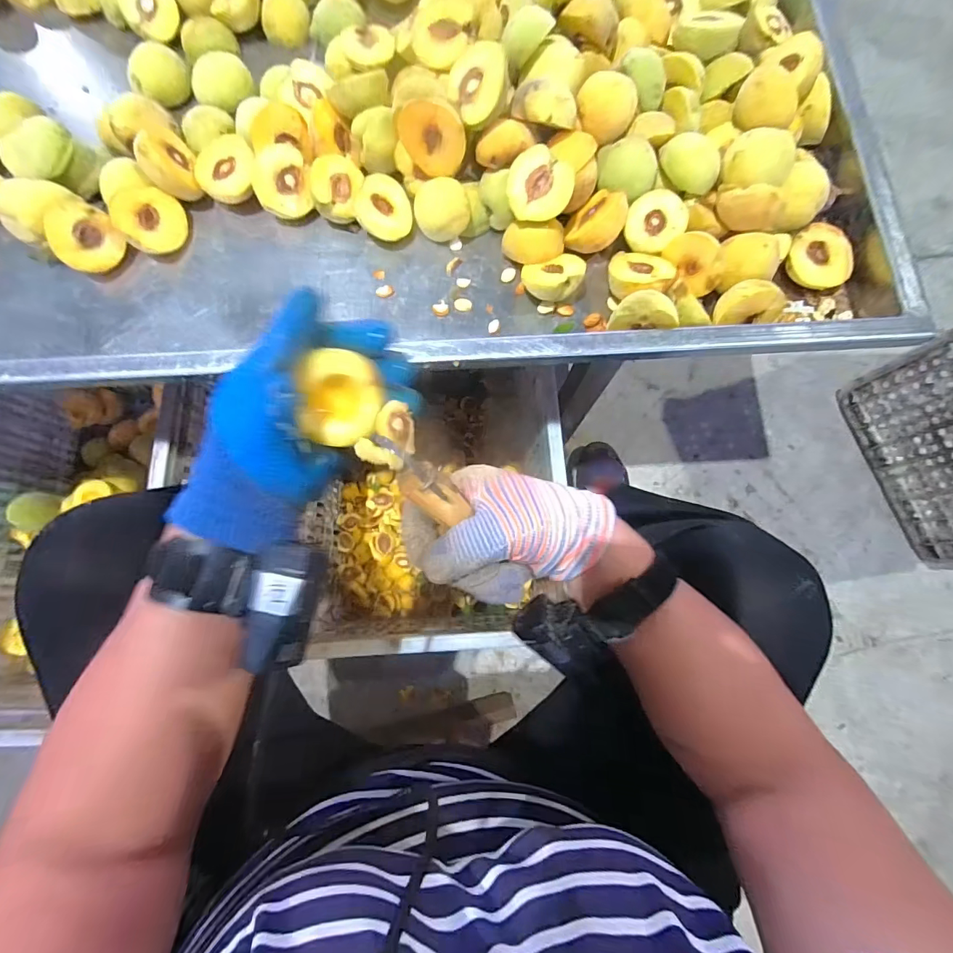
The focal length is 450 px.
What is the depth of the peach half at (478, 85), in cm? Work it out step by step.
Edges: (478, 41), (478, 130)
Actual size: about 7.9 cm
Size in pixels = 130 - 41 = 89 px
Depth = focal length * actual size / size in pixels = 450 * 7.9 / 89 = 39.9 cm
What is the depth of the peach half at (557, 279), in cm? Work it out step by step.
Edges: (520, 278), (585, 278)
Actual size: about 6.2 cm
Size in pixels = 585 - 520 = 65 px
Depth = focal length * actual size / size in pixels = 450 * 6.2 / 65 = 42.9 cm
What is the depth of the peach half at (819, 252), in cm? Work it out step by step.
Edges: (819, 222), (819, 292)
Actual size: about 6.8 cm
Size in pixels = 292 - 222 = 70 px
Depth = focal length * actual size / size in pixels = 450 * 6.8 / 70 = 43.7 cm
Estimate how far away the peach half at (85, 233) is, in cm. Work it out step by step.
Edges: (44, 237), (125, 237)
Actual size: about 7.9 cm
Size in pixels = 125 - 44 = 81 px
Depth = focal length * actual size / size in pixels = 450 * 7.9 / 81 = 43.9 cm
